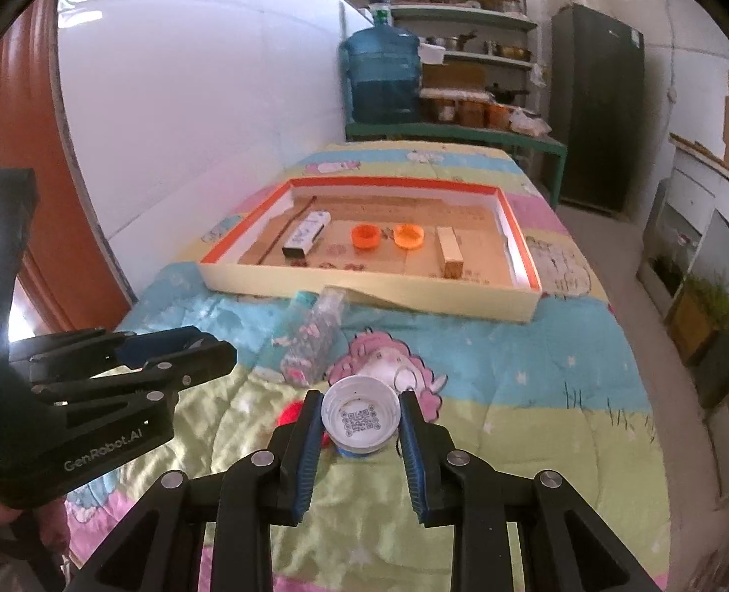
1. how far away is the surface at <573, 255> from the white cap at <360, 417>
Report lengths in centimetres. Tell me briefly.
Around 32.5 cm.
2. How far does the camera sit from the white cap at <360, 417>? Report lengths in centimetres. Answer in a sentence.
Its depth is about 11.1 cm.
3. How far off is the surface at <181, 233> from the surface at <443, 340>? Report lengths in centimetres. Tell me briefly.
About 35.9 cm.
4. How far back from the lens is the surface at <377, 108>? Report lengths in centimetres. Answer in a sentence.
The camera is 96.9 cm from the surface at <377, 108>.
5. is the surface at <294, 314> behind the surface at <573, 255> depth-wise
no
